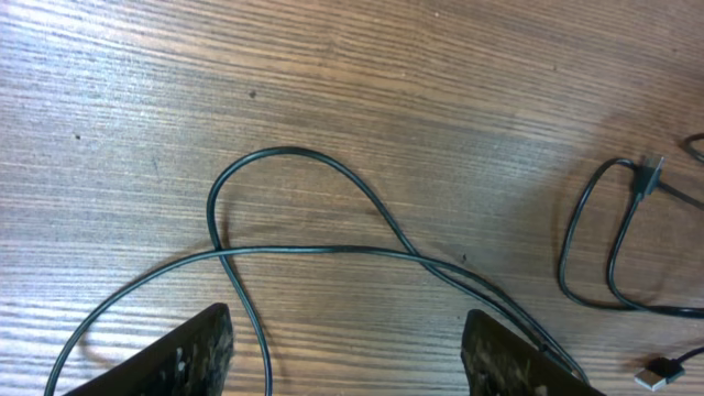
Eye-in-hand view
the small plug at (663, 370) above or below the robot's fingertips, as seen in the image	Below.
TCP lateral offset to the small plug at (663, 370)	Right: 217 mm.
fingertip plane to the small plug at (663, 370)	99 mm.
